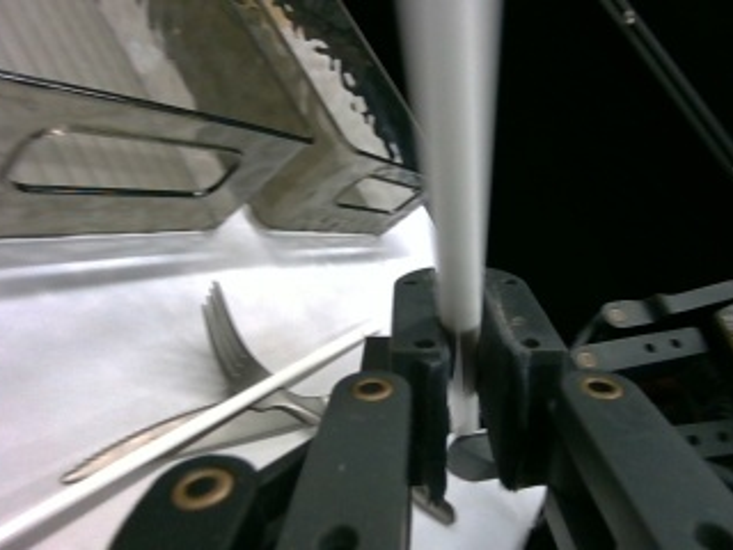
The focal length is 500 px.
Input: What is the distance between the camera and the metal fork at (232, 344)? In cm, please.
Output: about 23.0 centimeters
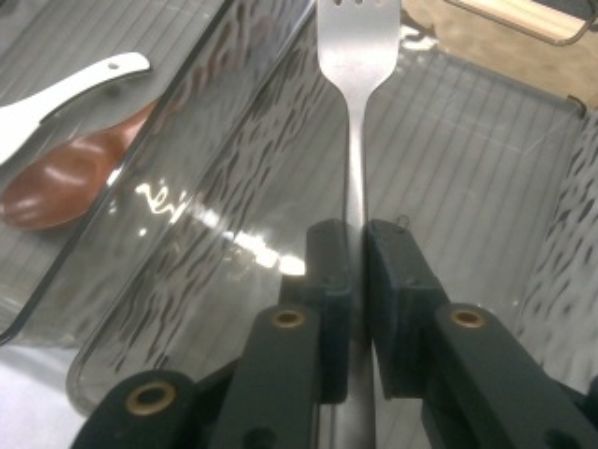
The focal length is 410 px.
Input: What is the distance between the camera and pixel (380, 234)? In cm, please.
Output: about 9.0 centimeters
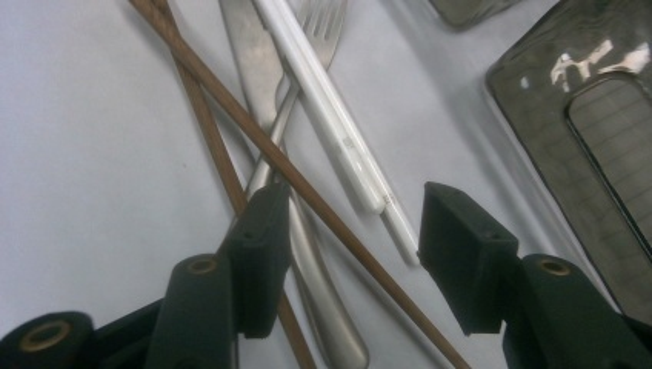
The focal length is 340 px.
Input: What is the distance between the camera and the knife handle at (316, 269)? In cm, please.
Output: about 14.5 centimeters
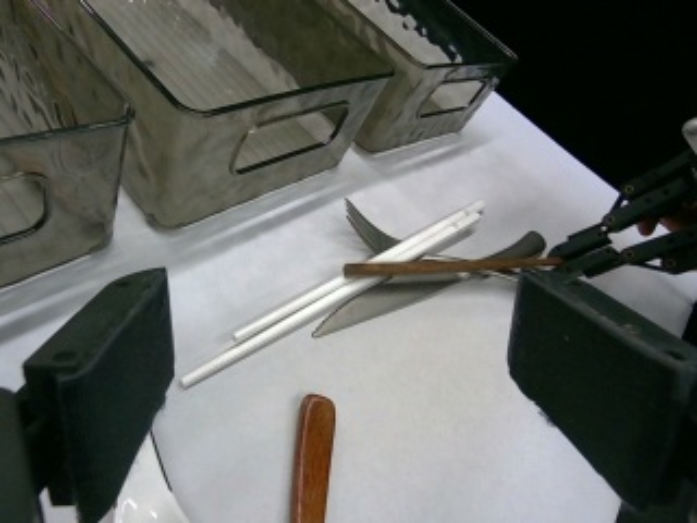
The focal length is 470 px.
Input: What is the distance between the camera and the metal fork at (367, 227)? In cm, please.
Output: about 29.2 centimeters
